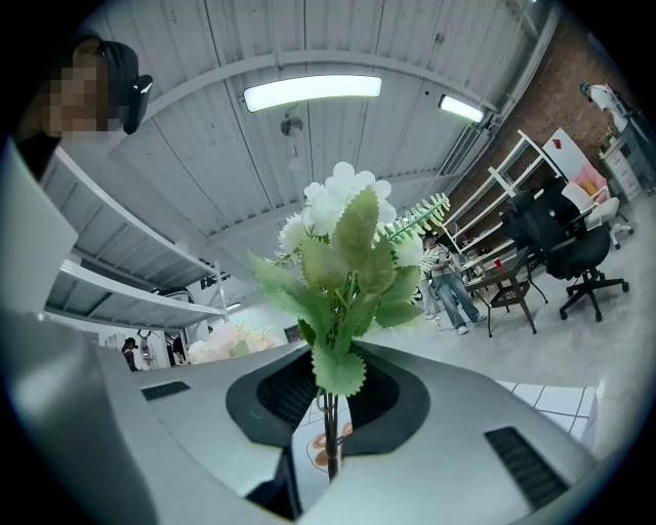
What is the depth value of the point at [361, 318]? Use meters. Use a full sentence. -> The photo places the point at [361, 318] at a depth of 0.09m.
What is the distance between the point at [361, 318] and the point at [199, 257], measured point to point? Use meters. Use a full sentence. -> Going straight from the point at [361, 318] to the point at [199, 257] covers 2.68m.
Give the 3D distance separating the point at [279, 367] and the point at [272, 124]. Use meters. Use a full sentence. -> The estimated distance from the point at [272, 124] to the point at [279, 367] is 2.01m.
Can you tell me which is farther away, the point at [213, 167] or the point at [238, 196]? Use a full sentence. -> Of the point at [213, 167] and the point at [238, 196], the more remote from the camera is the point at [238, 196].
Which sits in front relative to the camera, the point at [356, 187] or the point at [272, 124]? Use a full sentence. -> Out of the point at [356, 187] and the point at [272, 124], closest to the camera is the point at [356, 187].
Depth estimate for the point at [199, 257], please. Use meters. Use a full sentence. -> As far as I can tell, the point at [199, 257] is 1.90m from the camera.
Please report the distance between the lens and the point at [279, 367]. Use meters. Use a full sentence. -> The point at [279, 367] lies at roughly 0.06m from the camera.
What is the true 3D distance from the point at [356, 187] to the point at [238, 196]? Use meters. Use a full sentence. -> Measured point to point, the point at [356, 187] and the point at [238, 196] are 2.36m apart.
